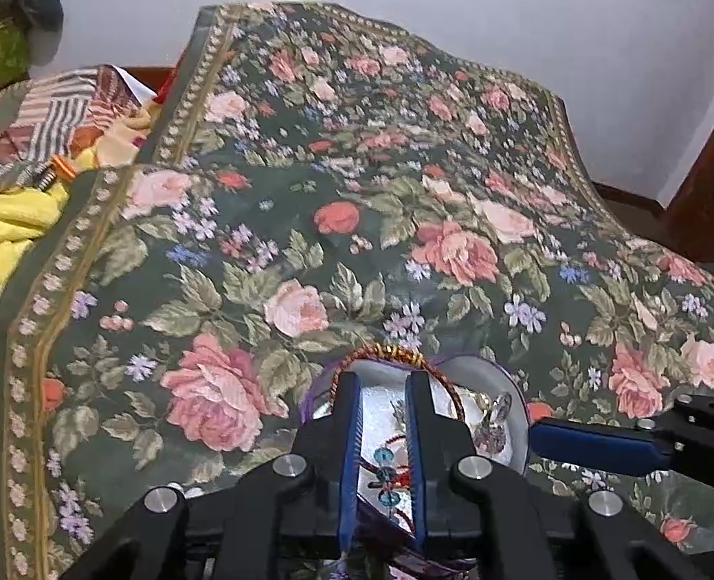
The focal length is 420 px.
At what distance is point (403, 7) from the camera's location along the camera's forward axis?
121.8 cm

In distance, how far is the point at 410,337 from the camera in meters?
0.23

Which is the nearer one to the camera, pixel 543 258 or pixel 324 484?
pixel 324 484

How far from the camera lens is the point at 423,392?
0.11 metres

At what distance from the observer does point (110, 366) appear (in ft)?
0.57

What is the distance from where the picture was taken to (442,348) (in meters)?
0.23

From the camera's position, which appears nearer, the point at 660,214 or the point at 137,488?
the point at 137,488

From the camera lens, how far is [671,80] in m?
1.40

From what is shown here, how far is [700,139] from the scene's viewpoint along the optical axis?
5.175 ft

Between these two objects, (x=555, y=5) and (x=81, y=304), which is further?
(x=555, y=5)

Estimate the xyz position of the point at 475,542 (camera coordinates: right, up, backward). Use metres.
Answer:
(0.021, -0.046, -0.065)

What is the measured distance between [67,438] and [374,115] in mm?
533

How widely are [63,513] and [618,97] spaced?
211.5 cm

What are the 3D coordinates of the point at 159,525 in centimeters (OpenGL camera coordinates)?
(-3.7, -4.3, -6.2)

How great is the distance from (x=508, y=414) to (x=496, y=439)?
0.050 ft

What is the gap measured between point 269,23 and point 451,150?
1.213 ft

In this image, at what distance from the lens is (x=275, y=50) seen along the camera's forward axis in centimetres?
54.1

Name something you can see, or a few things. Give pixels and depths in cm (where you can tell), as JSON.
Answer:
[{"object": "tin", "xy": [519, 414], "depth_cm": 17.7}, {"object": "bangle", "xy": [387, 354]}]
